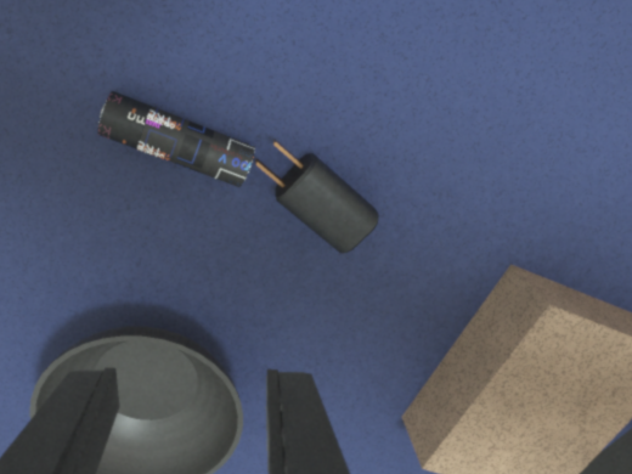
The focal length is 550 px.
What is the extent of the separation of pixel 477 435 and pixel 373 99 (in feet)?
0.64

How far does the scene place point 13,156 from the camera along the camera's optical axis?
0.829 feet

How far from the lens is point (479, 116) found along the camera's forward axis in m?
0.28

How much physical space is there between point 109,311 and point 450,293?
0.19m

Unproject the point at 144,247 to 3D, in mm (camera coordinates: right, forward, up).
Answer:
(-92, 284, -6)

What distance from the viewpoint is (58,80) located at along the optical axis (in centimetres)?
24.1

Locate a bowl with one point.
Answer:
(157, 410)

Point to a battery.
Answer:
(175, 139)

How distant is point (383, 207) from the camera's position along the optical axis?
294mm

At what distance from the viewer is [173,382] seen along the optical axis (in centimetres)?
32.0

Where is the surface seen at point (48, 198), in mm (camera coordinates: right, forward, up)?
(-136, 264, 19)

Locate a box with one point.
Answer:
[536, 388]

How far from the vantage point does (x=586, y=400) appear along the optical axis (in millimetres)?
314

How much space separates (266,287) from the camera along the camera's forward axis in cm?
30.5

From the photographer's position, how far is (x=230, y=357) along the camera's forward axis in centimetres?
32.3

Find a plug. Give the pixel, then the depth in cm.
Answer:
(323, 201), 26.2 cm
